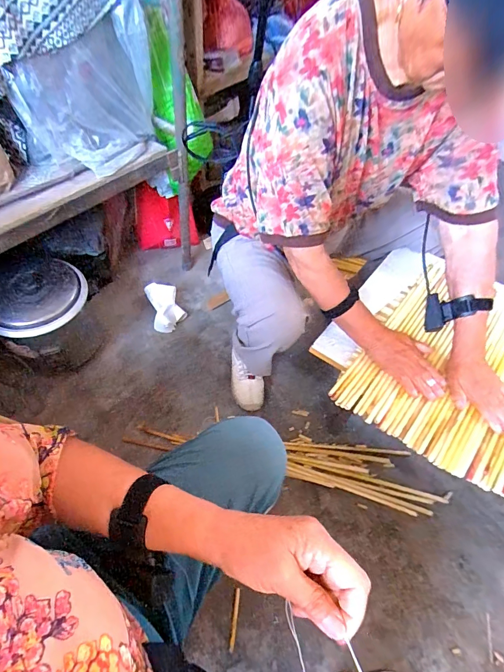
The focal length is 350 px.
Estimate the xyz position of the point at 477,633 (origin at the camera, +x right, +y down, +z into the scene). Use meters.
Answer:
(0.482, 0.648, 0.716)

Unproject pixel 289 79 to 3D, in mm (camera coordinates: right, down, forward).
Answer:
(39, -324, 550)

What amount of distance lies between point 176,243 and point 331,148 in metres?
0.872

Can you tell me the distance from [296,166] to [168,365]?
0.661 m

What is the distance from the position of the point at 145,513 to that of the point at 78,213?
0.840m

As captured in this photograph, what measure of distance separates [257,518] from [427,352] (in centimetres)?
62.1

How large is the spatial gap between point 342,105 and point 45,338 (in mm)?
787

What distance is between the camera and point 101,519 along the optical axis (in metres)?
0.280

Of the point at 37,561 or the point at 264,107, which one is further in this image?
the point at 264,107

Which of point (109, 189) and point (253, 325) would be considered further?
point (109, 189)

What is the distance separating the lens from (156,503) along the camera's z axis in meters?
0.266

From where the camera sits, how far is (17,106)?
772 millimetres

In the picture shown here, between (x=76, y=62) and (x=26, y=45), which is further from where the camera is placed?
(x=76, y=62)

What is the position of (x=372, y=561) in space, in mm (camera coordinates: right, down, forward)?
(281, 541, 785)

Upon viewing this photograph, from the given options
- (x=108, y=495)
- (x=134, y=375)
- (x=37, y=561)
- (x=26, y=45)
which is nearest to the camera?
(x=37, y=561)

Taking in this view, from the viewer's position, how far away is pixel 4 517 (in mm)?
214

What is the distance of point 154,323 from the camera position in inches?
44.19

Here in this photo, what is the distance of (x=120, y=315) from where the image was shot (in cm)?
113.5

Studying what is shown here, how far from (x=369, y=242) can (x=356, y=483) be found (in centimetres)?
61.5

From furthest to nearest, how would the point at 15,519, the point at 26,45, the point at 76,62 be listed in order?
the point at 76,62 → the point at 26,45 → the point at 15,519

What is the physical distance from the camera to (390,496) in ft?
2.906

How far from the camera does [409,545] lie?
2.687 feet

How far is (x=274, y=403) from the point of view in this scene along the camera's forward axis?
3.277 ft
